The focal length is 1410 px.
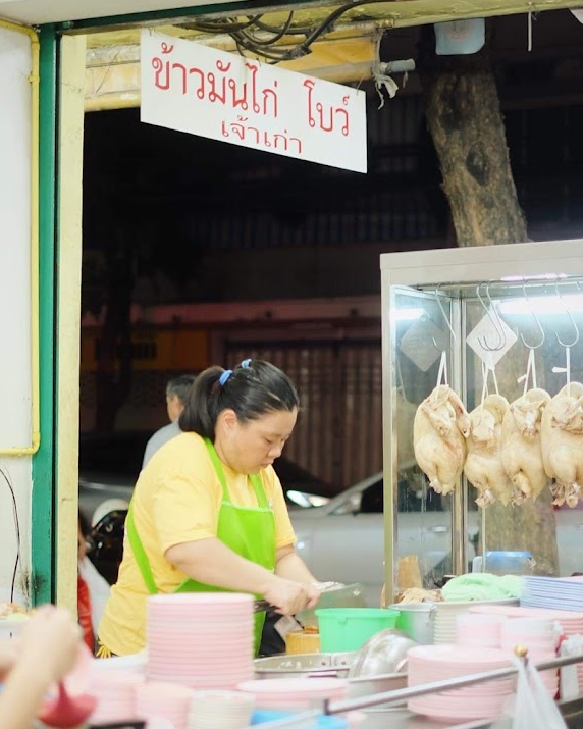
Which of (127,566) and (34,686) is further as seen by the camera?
(127,566)

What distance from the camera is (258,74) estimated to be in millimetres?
4586

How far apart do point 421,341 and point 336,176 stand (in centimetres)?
948

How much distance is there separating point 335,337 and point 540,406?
32.5ft

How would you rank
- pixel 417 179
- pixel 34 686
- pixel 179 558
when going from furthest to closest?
pixel 417 179
pixel 179 558
pixel 34 686

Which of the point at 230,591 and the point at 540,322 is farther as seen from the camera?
the point at 540,322

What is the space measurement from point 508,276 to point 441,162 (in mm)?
2438

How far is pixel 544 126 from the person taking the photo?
12162 millimetres

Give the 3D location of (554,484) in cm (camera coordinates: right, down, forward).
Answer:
(83, 38, 446)

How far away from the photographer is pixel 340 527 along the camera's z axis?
945cm

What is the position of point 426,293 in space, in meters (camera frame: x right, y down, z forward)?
(0.45, -0.24, 4.67)

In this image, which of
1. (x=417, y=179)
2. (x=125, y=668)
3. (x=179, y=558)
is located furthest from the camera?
(x=417, y=179)

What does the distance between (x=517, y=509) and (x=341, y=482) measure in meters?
10.3

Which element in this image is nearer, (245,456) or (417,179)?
(245,456)

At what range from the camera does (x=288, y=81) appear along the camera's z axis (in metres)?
4.67

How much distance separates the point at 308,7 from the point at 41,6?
91 centimetres

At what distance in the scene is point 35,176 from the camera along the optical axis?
494cm

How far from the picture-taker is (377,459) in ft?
48.6

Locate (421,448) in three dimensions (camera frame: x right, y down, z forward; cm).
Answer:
(42, 27, 454)

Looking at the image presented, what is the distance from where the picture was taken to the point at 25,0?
4630 mm

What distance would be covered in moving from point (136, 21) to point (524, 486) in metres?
1.99

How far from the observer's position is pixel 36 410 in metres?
4.93

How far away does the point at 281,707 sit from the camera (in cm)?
253
